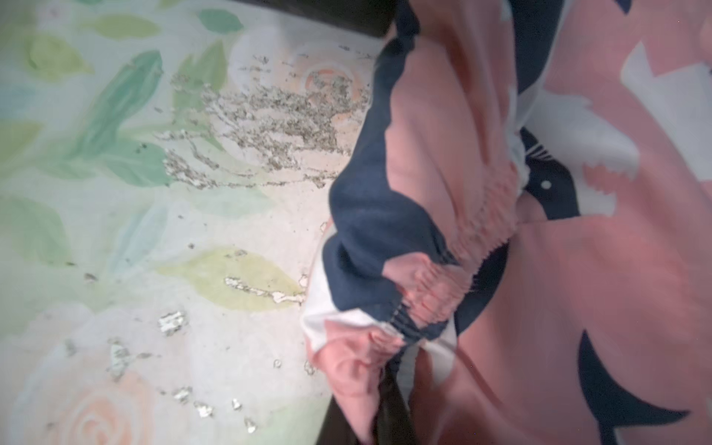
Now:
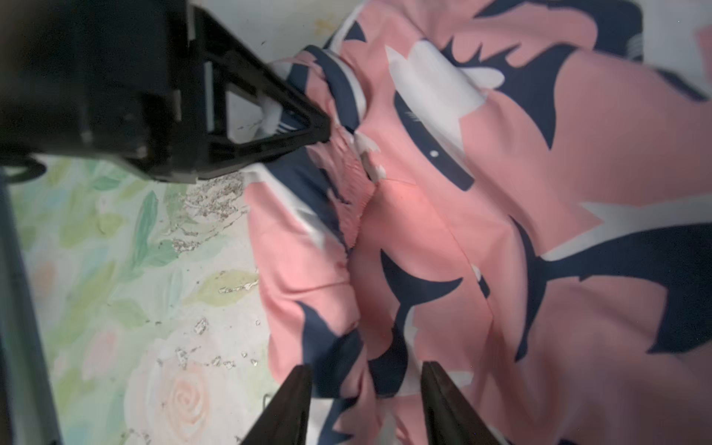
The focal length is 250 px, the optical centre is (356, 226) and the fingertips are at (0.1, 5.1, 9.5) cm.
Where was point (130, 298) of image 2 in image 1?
[49, 206]
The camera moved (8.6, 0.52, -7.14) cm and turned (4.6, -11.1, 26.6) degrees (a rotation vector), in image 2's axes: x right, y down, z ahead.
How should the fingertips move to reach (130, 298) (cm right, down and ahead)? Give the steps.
In image 1: (49, 206)
Lens distortion: small
Corrected for the turn = (49, 206) rotated by (-4.6, 11.1, -26.6) degrees = (166, 334)
Shift in x = 166 - 130 = 36 px
Pixels from centre = 166 - 356 = -190 px
Depth = (focal length * move right - pixels from centre * move ahead) / shift = (250 * 8.6 - (-190) * (-7.14)) / 36 = (2150 - 1356.6) / 36 = 793.4 / 36 = 22.0 cm
Right of the camera ~ -20.0 cm
Down from the camera ~ 5.9 cm
From the fingertips = (right, down, depth) - fingertips = (-20.0, 5.9, 22.0) - (0.1, 5.1, 9.5) = (-20.1, 0.8, 12.5) cm
Between the fingers? no
